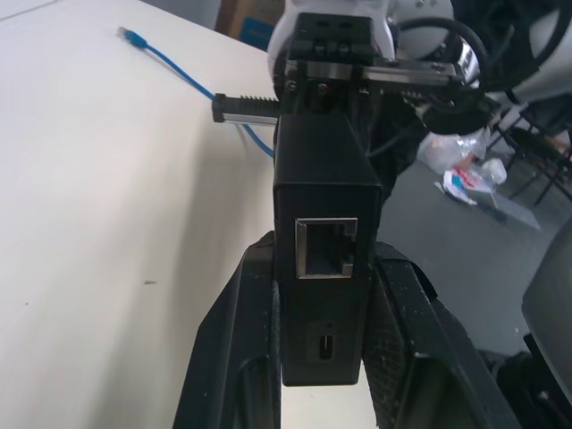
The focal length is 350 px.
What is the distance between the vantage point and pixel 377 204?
2.69 inches

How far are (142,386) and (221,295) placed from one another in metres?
0.114

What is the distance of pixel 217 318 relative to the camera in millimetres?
66

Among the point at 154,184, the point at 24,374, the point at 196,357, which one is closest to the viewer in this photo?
the point at 196,357

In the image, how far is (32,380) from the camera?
141mm

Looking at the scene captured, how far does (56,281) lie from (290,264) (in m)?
0.155

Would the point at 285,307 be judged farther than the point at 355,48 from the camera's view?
No

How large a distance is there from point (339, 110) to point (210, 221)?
13.1cm

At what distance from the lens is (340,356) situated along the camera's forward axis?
82mm

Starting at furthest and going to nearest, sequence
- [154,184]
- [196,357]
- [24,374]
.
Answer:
[154,184], [24,374], [196,357]

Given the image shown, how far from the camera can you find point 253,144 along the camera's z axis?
342 millimetres

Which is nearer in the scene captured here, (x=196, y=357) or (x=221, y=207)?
(x=196, y=357)

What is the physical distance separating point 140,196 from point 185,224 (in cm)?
3.7

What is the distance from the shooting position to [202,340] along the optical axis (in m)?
0.063

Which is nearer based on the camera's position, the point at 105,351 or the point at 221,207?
the point at 105,351

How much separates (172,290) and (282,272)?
0.461 ft

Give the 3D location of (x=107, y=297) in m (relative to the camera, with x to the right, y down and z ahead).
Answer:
(-0.091, 0.041, 0.178)

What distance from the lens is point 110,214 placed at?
21.6cm

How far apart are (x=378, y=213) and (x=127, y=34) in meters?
0.442

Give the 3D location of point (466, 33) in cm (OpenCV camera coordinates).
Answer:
(9.5, -9.7, 18.4)

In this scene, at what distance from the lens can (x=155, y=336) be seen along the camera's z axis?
17.3 cm

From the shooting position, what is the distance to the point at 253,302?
66 millimetres

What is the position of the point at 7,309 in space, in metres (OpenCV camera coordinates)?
(-0.125, 0.042, 0.156)
